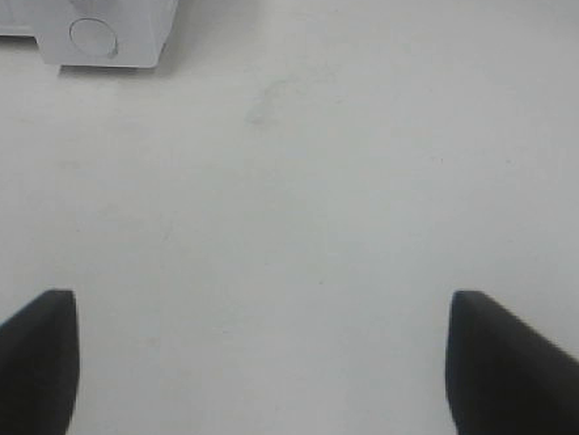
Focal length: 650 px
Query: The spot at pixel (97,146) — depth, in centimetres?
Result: roughly 48.7 centimetres
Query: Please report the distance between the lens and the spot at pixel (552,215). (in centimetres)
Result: roughly 45.5 centimetres
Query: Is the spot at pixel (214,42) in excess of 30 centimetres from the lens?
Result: yes
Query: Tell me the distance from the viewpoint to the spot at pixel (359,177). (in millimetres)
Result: roughly 471 millimetres
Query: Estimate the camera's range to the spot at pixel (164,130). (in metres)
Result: roughly 0.498 metres
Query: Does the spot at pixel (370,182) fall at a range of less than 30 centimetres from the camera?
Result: no
